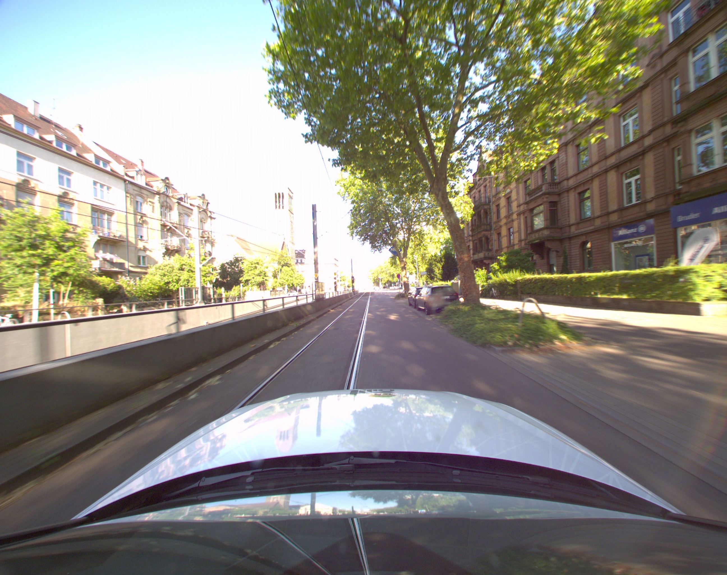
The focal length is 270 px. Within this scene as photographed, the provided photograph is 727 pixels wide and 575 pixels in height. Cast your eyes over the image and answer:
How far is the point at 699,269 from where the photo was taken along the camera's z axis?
8392 mm

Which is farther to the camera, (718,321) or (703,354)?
(718,321)

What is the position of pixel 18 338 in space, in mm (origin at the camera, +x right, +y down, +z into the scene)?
(-11198, 1666, 8709)

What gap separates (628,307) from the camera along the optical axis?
10.8 metres

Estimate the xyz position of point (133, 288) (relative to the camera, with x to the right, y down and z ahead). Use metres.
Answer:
(-25.08, 0.30, 29.02)

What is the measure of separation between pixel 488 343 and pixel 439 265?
38.0m

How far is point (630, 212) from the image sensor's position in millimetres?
16837

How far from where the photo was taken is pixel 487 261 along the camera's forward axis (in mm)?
35484

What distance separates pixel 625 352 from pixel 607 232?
717 inches

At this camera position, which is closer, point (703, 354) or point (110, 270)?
point (703, 354)

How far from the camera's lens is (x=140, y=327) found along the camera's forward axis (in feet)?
43.5

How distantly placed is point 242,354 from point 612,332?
29.3 feet

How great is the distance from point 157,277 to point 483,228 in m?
40.6

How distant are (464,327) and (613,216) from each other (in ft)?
58.3

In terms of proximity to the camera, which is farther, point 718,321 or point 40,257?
point 40,257

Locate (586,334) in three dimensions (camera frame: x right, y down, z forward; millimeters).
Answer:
(5477, 1203, 6845)

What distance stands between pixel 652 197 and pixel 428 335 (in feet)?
56.7

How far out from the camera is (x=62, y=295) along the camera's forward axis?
2318 cm

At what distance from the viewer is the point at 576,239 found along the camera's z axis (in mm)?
21244

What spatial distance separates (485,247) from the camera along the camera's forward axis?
116 ft

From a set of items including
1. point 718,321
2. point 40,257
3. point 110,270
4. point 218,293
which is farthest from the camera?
point 218,293

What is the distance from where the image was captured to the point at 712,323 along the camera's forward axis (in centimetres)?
698

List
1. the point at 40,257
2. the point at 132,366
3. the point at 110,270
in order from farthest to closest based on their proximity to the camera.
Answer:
the point at 110,270, the point at 40,257, the point at 132,366
